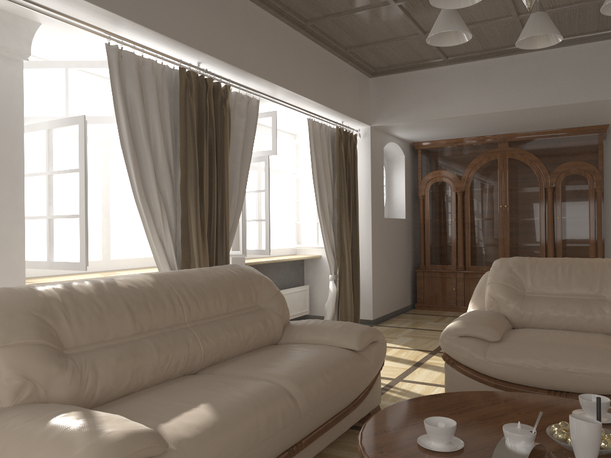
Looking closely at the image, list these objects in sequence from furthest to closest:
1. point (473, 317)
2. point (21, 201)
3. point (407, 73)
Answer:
point (407, 73) > point (473, 317) > point (21, 201)

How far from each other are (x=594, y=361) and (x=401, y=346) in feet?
7.58

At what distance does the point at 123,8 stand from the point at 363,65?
10.7ft

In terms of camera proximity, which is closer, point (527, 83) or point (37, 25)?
point (37, 25)

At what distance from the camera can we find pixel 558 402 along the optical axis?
7.05 ft

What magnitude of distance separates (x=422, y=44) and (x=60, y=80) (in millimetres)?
3272

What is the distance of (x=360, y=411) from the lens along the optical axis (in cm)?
284

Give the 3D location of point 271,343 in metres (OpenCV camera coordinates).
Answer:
(-0.20, 0.65, 3.02)

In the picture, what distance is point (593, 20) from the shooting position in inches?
181

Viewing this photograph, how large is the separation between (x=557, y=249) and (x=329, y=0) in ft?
13.9

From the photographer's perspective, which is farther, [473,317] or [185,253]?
[185,253]

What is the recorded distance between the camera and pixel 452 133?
6625mm

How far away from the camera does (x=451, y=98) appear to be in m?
5.65

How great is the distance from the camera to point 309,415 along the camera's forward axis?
88.2 inches

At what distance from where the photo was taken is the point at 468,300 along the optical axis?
6.94 meters

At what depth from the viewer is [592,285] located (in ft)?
10.9

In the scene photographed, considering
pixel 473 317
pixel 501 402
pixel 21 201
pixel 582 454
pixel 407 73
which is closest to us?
pixel 582 454

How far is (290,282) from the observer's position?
6247 mm

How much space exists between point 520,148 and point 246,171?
159 inches

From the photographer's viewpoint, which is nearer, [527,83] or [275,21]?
[275,21]

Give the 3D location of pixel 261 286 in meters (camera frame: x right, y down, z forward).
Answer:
(-0.26, 0.34, 3.11)

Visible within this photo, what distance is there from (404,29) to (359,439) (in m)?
3.94

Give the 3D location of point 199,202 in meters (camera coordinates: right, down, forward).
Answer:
(-0.73, -0.18, 3.63)
